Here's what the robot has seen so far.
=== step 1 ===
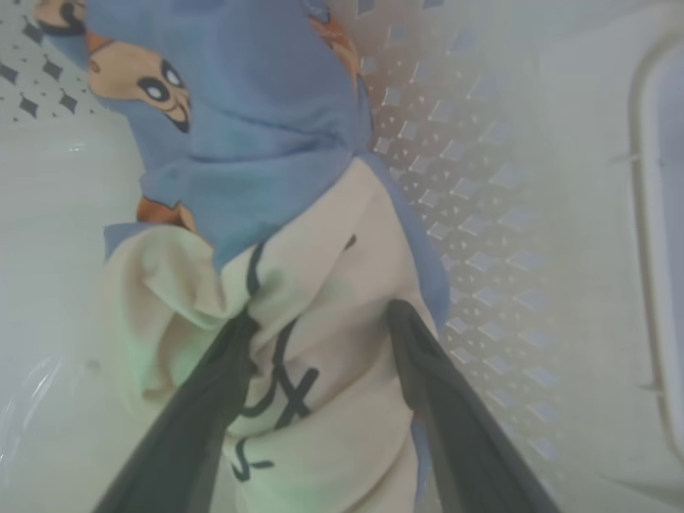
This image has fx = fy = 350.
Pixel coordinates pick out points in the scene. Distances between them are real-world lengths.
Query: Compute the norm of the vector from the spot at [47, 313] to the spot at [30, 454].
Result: About 2.3 in
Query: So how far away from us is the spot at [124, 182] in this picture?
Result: About 5.9 in
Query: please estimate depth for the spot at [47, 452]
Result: About 5.2 in
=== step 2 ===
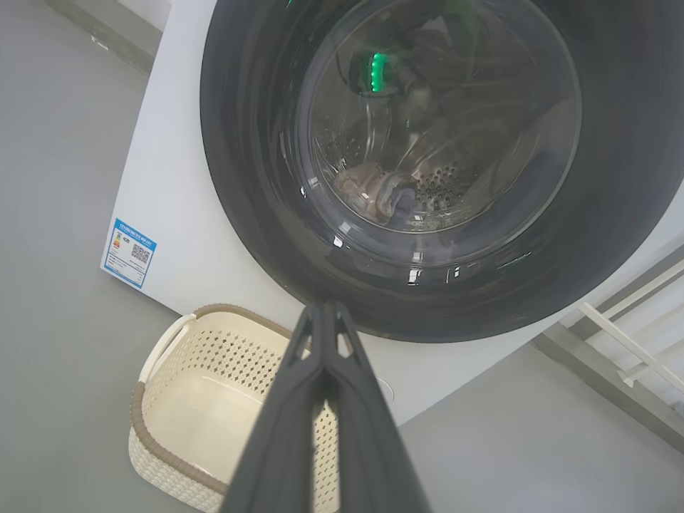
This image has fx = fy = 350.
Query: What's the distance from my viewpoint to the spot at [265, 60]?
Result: About 13.9 in
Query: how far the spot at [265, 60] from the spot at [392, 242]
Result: About 10.0 in
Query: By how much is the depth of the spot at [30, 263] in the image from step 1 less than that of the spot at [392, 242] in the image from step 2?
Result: 12.9 in
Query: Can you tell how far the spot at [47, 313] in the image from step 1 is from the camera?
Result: About 5.4 in
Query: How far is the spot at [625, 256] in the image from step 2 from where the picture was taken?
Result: About 14.2 in
